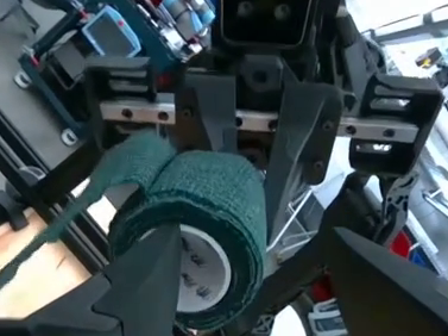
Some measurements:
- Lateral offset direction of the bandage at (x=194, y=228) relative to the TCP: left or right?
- left
